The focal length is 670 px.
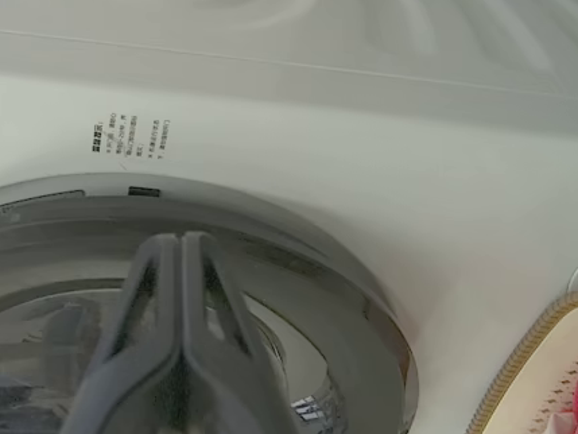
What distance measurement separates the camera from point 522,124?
1.530 feet

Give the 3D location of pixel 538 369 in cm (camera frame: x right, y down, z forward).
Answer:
(19.7, 12.4, 58.4)

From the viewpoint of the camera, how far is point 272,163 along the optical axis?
0.43 m

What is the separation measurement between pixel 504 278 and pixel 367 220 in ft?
0.42

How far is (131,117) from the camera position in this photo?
0.39 meters

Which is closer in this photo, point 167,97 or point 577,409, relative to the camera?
point 167,97

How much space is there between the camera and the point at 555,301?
1.812 ft

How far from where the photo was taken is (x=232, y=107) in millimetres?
403

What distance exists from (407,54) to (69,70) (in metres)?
0.25

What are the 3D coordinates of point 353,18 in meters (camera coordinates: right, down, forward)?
(0.049, -0.158, 0.542)

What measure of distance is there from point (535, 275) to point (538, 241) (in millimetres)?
34

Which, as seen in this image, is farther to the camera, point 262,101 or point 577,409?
point 577,409

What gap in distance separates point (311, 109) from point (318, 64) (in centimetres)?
6.1

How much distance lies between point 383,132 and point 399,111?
20 mm

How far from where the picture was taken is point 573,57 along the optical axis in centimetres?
58.5

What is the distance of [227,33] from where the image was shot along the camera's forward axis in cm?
46.9

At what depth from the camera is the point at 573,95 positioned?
1.718 ft

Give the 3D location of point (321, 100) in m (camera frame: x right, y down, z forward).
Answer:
(0.018, -0.073, 0.426)

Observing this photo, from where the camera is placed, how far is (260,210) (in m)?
0.44

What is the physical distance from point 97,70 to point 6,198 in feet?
0.34
